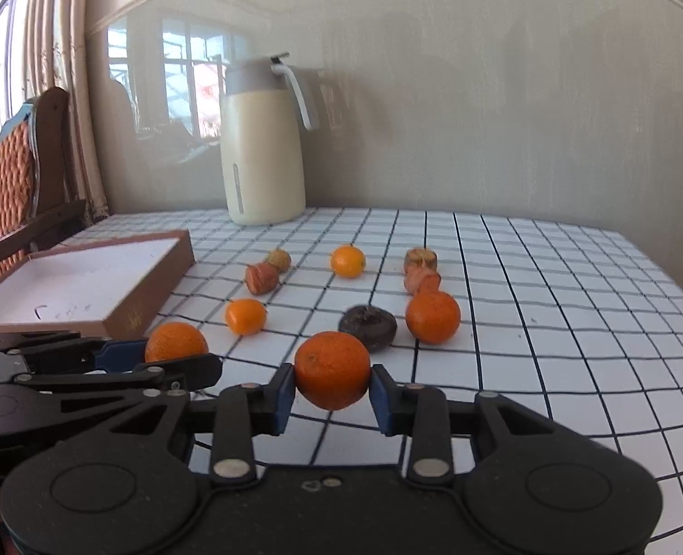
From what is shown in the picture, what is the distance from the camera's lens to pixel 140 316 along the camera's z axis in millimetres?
266

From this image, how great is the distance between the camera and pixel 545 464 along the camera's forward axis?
0.166ft

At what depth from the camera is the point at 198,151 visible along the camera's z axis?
0.639 meters

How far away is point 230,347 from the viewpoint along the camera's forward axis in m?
0.256

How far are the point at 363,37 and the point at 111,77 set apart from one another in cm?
63.4

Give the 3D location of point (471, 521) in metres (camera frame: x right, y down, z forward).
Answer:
(0.021, 0.039, 0.041)

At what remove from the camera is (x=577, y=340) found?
23.3 centimetres

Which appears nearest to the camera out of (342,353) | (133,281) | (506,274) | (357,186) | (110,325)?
(342,353)

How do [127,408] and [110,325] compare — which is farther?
[110,325]

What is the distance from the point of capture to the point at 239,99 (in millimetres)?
442

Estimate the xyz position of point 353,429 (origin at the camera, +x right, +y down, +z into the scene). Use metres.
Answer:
(0.007, 0.087, 0.182)

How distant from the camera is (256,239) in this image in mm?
471

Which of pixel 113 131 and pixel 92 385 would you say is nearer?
pixel 92 385

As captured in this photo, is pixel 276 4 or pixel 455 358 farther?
pixel 276 4

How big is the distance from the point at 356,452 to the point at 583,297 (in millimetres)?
286

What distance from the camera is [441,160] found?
537mm

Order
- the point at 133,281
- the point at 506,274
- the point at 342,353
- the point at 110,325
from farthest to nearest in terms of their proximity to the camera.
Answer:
the point at 133,281 > the point at 506,274 > the point at 110,325 > the point at 342,353

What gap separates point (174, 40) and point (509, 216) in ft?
2.524

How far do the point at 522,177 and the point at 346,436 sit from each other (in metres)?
0.525

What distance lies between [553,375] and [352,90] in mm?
519

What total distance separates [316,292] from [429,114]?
379mm

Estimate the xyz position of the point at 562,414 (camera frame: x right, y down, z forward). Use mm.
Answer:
(142, 85, 170)

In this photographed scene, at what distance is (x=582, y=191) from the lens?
1.584ft
